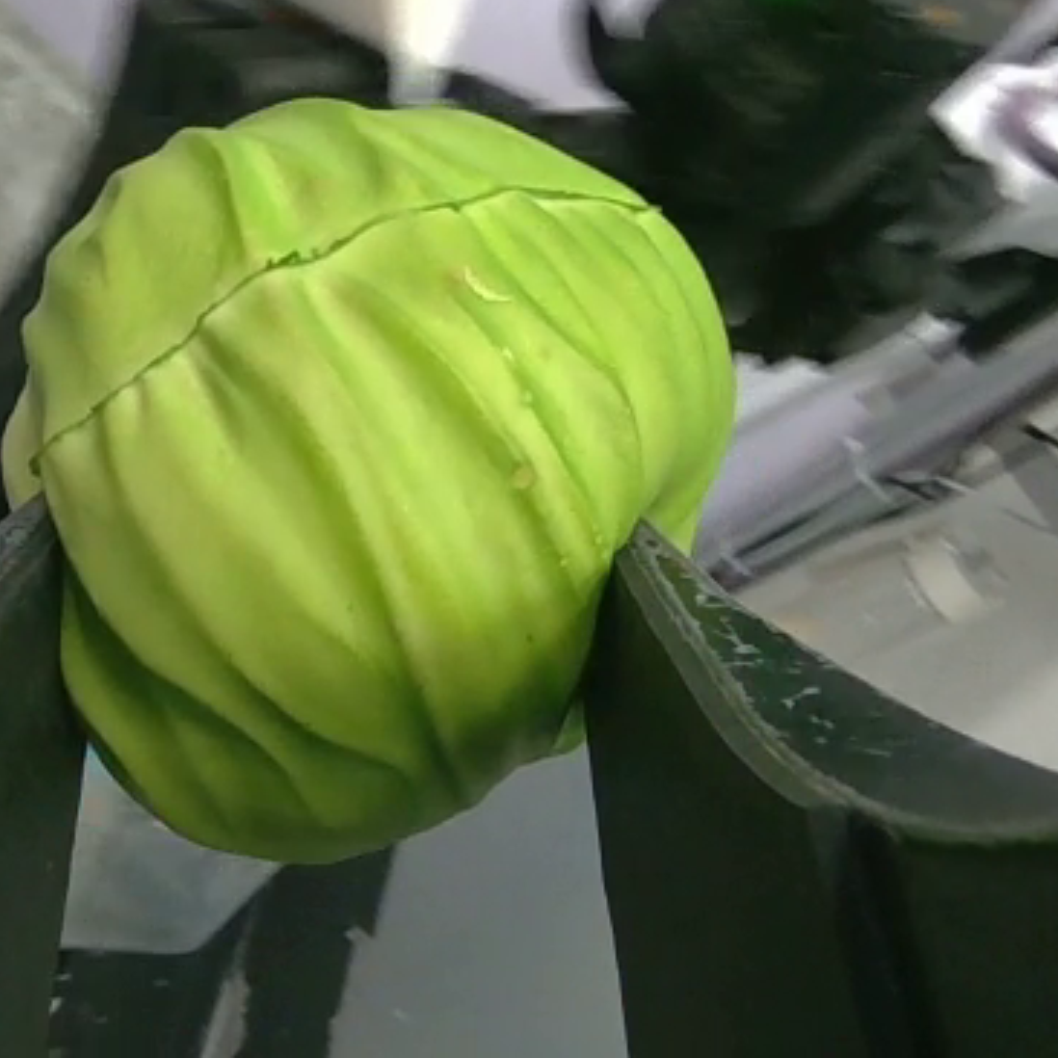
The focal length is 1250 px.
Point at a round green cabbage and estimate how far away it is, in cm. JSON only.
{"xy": [377, 394], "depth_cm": 11.0}
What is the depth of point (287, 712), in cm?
11.0
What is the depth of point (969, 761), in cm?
7.3
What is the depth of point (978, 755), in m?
0.074
